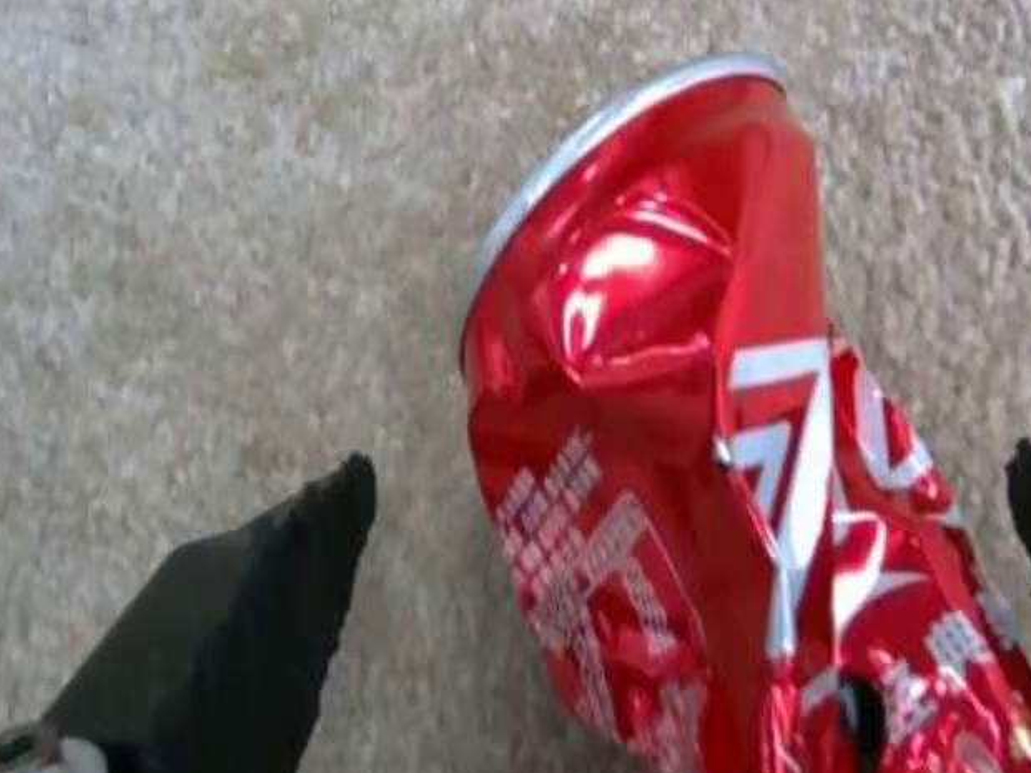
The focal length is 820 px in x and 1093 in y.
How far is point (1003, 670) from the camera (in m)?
0.10
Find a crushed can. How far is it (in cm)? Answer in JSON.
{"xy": [760, 589], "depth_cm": 8.3}
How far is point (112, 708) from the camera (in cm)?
7.3
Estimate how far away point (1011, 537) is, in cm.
13.5
